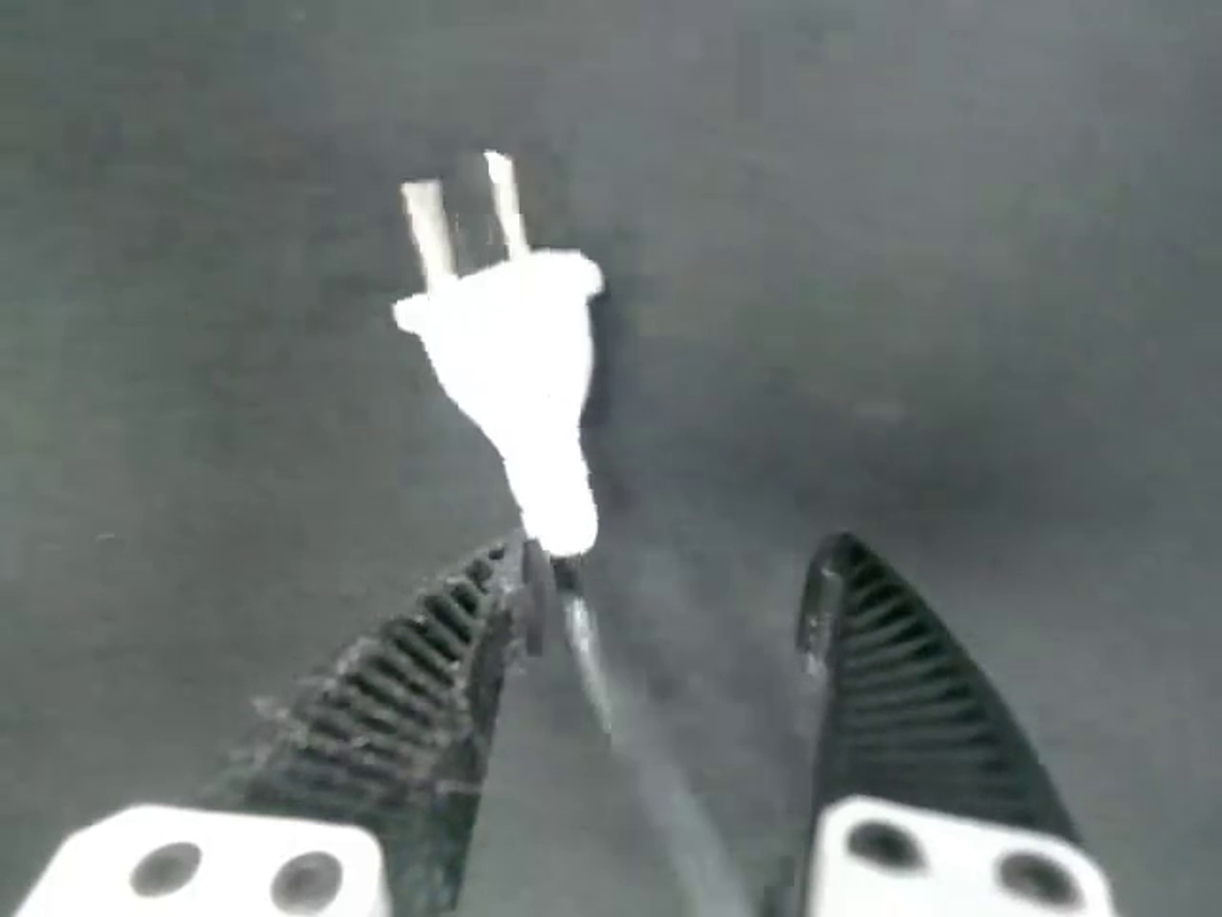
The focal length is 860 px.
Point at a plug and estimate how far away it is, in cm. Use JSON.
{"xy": [499, 319], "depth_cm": 11.9}
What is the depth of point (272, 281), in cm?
12.5
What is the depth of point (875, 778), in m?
0.084
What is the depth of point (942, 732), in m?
0.088
